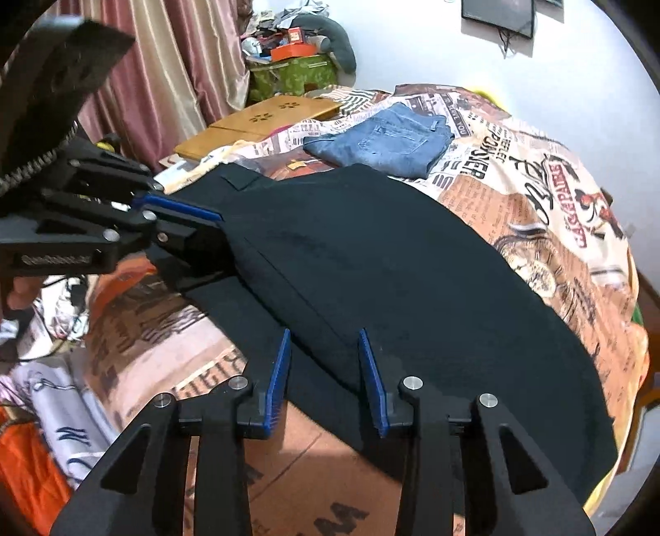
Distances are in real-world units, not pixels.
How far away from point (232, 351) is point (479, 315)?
0.482ft

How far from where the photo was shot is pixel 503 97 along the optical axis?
33.96 inches

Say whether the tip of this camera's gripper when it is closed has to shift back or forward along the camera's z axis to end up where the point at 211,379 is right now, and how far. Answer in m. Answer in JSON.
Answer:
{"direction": "back", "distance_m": 0.022}

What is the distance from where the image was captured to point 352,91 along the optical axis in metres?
0.908

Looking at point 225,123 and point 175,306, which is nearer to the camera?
point 175,306

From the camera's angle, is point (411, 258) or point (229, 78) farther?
point (229, 78)

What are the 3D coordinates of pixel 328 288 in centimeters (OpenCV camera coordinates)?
(0.4, 0.8, 13.9)

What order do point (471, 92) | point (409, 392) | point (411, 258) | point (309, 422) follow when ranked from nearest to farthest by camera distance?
point (409, 392) → point (309, 422) → point (411, 258) → point (471, 92)

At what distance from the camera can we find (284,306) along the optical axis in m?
0.132

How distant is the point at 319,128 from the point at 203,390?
52.0 cm

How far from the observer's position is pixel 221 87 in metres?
1.250

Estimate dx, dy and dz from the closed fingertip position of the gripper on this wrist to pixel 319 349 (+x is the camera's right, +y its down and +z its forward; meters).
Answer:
(-0.002, 0.000, -0.010)

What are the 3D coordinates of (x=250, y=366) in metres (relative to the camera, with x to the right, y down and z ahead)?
(-0.026, 0.033, 0.086)

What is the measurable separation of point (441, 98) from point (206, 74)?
4.852 feet

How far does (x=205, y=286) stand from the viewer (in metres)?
0.153

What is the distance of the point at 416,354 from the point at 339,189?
160 millimetres

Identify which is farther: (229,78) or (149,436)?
(229,78)

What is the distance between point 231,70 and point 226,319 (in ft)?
6.042

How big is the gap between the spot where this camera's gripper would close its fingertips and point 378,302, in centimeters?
3.8

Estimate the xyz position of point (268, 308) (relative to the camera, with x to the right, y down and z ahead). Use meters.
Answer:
(-0.029, 0.018, 0.137)

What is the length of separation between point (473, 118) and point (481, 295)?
1.977ft

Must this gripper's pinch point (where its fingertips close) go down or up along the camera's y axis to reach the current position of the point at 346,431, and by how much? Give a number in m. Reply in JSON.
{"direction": "down", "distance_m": 0.033}

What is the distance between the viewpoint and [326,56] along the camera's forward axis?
48.07 inches

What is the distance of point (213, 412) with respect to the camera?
0.201 feet

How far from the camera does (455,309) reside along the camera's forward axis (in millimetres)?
140

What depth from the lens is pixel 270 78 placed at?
4.117ft

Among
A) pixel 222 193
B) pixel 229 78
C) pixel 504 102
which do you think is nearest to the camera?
pixel 222 193
